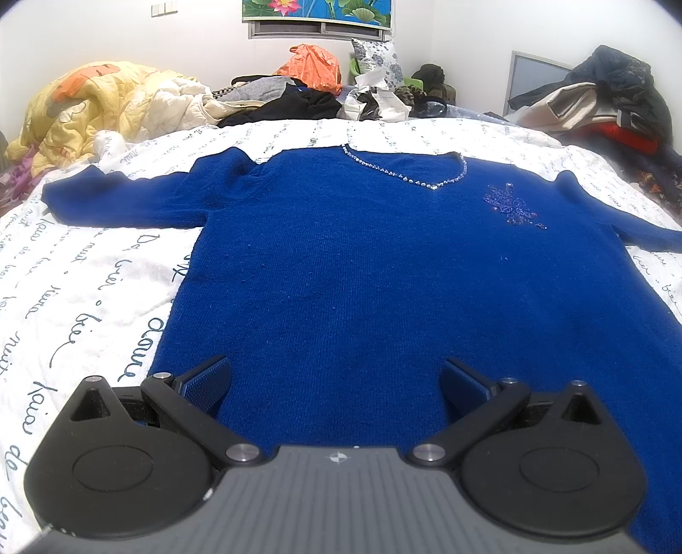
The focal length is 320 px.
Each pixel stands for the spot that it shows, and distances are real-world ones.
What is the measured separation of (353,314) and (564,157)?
0.72 metres

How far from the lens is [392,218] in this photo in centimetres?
26.6

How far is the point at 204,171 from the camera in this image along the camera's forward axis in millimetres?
324

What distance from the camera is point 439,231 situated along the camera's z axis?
0.25 metres

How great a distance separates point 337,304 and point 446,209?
17.3 centimetres

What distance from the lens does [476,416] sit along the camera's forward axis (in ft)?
0.24

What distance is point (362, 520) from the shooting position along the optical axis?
41mm

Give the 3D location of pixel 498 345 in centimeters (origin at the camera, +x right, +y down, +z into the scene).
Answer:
(9.0, 3.4, 15.7)

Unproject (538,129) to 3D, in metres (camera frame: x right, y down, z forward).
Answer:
(1.086, -0.832, 1.280)

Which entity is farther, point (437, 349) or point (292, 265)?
point (292, 265)

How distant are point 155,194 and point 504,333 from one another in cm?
36.4

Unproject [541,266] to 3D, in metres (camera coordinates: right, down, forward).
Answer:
(0.169, -0.016, 0.219)

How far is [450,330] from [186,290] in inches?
6.38

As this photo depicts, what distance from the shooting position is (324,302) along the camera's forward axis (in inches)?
7.20

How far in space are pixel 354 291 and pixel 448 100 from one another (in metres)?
2.85

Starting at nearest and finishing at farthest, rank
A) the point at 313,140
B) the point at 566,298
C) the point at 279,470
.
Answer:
the point at 279,470
the point at 566,298
the point at 313,140

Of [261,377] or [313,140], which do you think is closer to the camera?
[261,377]

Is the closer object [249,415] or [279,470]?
[279,470]

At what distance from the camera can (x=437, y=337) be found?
16.3cm

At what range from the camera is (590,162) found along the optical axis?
0.56 m

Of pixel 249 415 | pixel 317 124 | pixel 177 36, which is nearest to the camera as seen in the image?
pixel 249 415

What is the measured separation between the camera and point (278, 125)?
1.924 feet

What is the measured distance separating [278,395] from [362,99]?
2.704 feet
